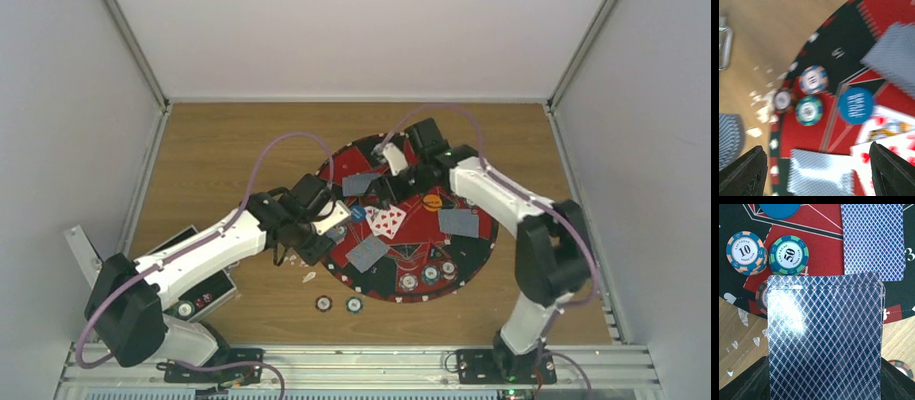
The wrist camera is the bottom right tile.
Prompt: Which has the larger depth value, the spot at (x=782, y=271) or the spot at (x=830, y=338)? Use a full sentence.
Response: Checking the spot at (x=782, y=271) against the spot at (x=830, y=338), the farther from the camera turns out to be the spot at (x=782, y=271).

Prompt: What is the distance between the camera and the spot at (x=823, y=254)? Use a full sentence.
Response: Looking through the camera, the spot at (x=823, y=254) is about 19.1 centimeters away.

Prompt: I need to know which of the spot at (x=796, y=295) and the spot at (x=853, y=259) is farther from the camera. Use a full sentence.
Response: In terms of distance to the camera, between the spot at (x=796, y=295) and the spot at (x=853, y=259) the larger belongs to the spot at (x=853, y=259).

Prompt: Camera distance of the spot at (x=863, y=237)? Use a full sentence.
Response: Seen from the camera, the spot at (x=863, y=237) lies at a depth of 18.4 centimeters.

